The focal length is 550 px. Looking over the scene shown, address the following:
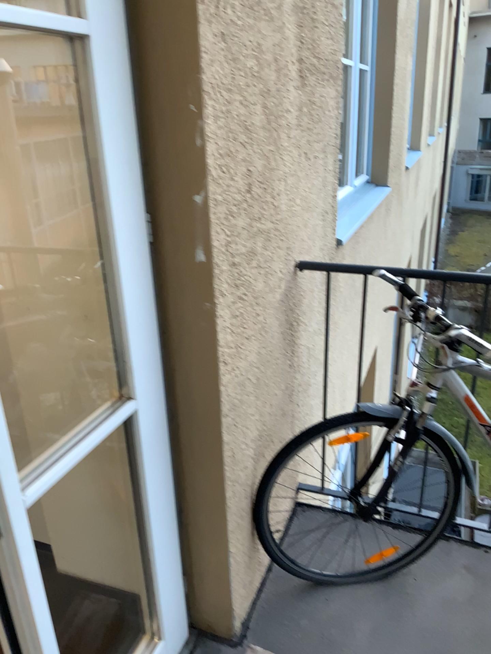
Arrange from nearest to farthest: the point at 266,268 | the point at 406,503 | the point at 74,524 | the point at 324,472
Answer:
the point at 266,268
the point at 74,524
the point at 406,503
the point at 324,472

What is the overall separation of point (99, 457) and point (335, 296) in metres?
1.87

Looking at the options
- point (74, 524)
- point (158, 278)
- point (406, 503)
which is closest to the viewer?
point (158, 278)

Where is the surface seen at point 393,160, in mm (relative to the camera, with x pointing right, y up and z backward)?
(1170, 1245, -4270)

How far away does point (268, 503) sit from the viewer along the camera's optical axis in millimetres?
1948

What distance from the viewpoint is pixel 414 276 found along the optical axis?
1800mm

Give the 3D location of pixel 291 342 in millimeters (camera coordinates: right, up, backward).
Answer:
(176, -84, -2041)

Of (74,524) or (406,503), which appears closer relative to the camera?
(74,524)

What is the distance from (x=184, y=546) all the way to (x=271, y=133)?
128cm

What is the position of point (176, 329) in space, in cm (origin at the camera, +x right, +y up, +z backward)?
(-17, -2, -137)

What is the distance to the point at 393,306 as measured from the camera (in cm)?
168

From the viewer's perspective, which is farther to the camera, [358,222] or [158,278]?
[358,222]

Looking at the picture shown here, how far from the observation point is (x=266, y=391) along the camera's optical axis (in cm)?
184

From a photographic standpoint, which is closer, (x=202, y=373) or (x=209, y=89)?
(x=209, y=89)

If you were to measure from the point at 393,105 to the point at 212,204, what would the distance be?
11.2 feet

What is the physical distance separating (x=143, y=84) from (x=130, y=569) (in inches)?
61.9

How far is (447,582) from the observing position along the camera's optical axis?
186 centimetres

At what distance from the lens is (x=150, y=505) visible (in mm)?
1458

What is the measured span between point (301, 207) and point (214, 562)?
4.11 ft

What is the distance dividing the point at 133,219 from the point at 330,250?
1509mm

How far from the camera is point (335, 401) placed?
10.2ft

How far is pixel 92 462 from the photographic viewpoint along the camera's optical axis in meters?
1.77

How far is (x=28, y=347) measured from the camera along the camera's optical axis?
173 cm
